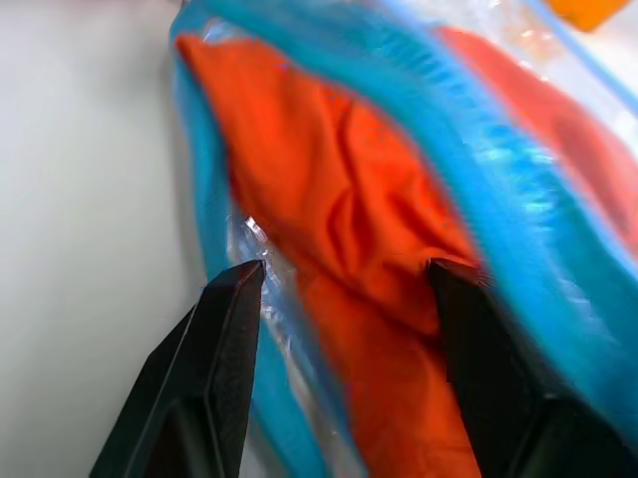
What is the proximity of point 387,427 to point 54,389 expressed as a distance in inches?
3.16

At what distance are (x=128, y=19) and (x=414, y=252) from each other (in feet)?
0.513

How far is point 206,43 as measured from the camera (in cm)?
12.7

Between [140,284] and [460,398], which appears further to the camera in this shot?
[140,284]

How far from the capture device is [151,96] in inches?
5.77

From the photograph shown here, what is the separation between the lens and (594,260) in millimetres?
106

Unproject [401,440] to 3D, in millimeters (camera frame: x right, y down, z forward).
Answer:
(19, 45, 86)

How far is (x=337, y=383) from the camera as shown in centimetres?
9.9

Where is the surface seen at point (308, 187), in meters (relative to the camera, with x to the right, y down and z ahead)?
(-0.002, -0.014, 0.108)

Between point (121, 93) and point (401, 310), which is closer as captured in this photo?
point (401, 310)

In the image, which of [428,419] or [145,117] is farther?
[145,117]

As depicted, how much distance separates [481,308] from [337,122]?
2.54 inches

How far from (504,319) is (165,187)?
0.106m

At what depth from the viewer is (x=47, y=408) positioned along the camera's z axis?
3.62 inches

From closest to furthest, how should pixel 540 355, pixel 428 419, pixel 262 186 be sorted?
pixel 540 355 → pixel 428 419 → pixel 262 186

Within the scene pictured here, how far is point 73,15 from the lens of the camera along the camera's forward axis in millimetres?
160

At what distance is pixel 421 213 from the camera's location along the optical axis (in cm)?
10.2

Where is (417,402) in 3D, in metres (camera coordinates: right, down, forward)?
(0.023, 0.037, 0.088)

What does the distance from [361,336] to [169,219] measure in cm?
6.9

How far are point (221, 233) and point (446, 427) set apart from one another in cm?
7.6

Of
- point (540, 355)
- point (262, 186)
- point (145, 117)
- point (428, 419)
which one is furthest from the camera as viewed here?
point (145, 117)

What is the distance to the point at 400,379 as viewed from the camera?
0.302 ft

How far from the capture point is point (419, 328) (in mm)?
96
